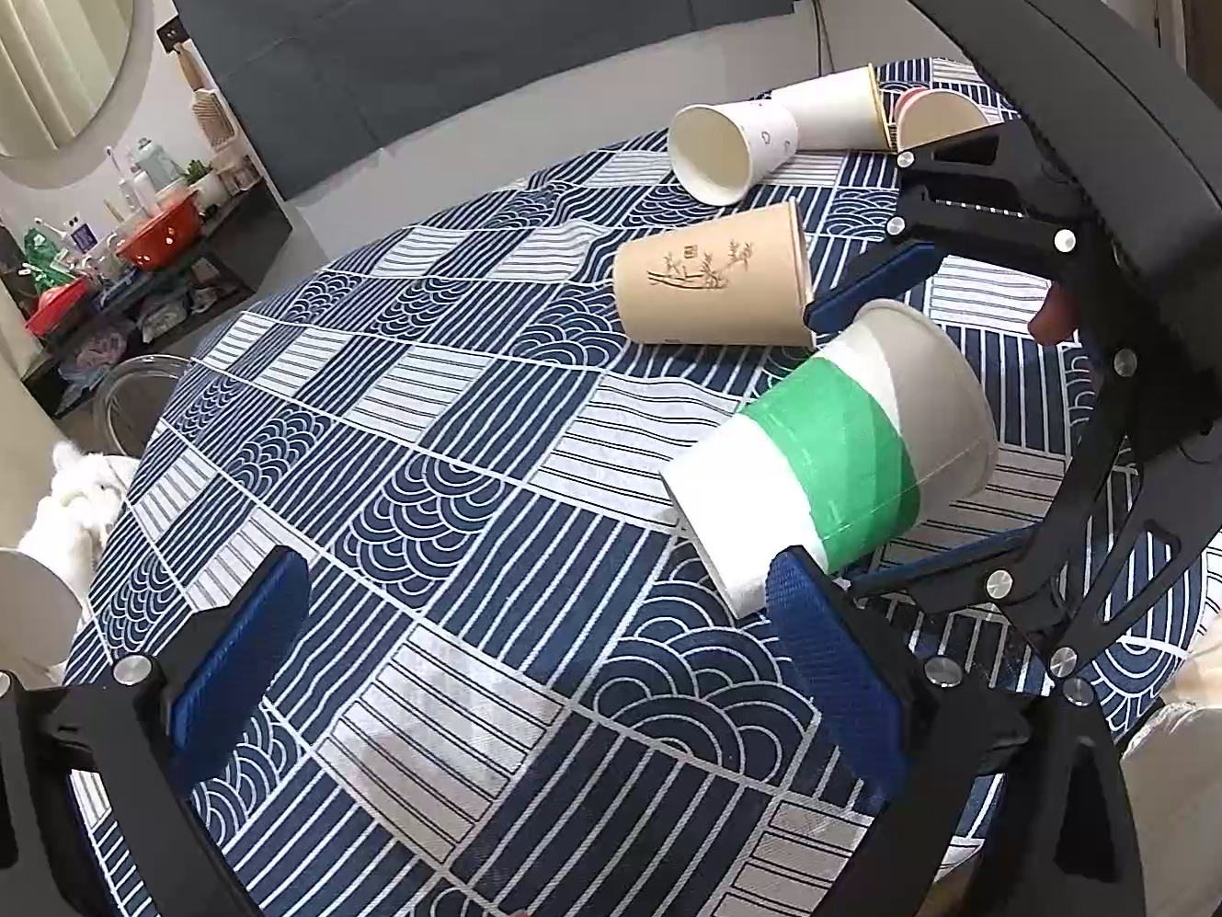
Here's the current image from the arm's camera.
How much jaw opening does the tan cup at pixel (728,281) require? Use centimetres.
5.3
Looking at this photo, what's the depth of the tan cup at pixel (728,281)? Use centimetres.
21.8
